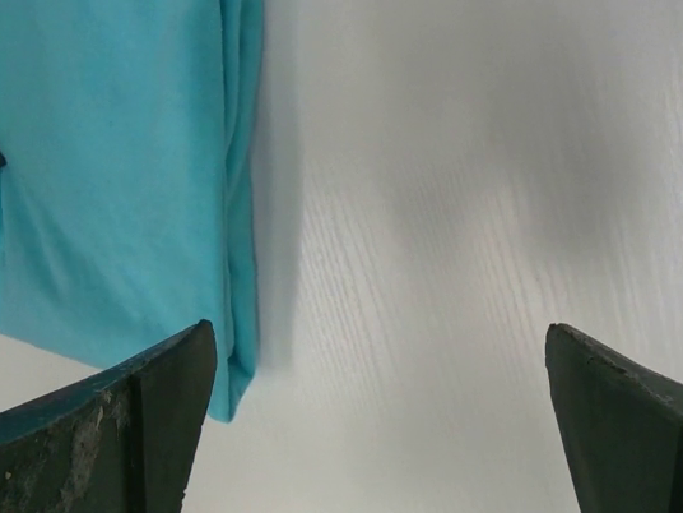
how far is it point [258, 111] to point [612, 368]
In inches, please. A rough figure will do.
approximately 7 inches
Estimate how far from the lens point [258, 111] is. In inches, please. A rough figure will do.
approximately 9 inches
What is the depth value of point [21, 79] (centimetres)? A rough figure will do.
approximately 27 centimetres
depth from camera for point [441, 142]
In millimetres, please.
approximately 209 millimetres
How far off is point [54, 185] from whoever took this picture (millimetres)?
approximately 284 millimetres
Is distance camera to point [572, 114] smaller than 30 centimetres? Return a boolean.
true
